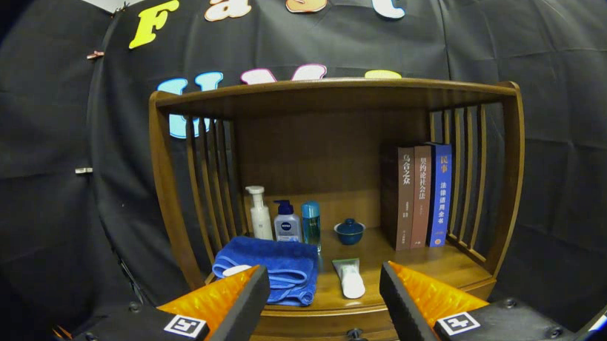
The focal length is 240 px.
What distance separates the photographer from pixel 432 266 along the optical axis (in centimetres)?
41.0

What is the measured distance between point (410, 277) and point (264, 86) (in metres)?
0.273

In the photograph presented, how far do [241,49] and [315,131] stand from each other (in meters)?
0.635

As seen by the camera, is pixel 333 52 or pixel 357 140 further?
pixel 333 52

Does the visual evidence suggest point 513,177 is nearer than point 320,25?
Yes

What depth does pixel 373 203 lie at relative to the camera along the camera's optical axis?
0.650m

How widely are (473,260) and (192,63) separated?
1.264m

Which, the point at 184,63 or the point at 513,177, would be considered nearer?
the point at 513,177

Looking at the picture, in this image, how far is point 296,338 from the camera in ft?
1.104

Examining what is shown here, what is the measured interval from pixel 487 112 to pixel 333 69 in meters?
0.700

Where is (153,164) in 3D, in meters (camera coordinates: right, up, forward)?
(-0.214, 0.009, 0.299)

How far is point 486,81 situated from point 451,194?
733 mm

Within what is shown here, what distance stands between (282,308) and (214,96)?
38.2 centimetres

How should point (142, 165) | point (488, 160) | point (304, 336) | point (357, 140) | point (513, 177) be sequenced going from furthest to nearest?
1. point (142, 165)
2. point (488, 160)
3. point (357, 140)
4. point (304, 336)
5. point (513, 177)

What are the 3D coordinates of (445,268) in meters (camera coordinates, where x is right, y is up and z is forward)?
(0.280, -0.231, 0.391)

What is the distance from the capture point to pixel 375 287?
0.380 metres

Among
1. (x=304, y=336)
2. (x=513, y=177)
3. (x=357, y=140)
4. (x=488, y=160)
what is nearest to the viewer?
(x=513, y=177)

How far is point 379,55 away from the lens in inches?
35.56

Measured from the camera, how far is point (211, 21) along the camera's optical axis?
0.897 m

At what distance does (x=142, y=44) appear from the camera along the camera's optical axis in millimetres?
874

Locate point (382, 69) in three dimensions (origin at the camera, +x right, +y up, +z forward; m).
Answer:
(0.324, 0.491, 0.906)

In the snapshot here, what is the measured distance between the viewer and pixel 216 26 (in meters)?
0.900

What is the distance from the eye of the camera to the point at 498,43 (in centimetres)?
64.8
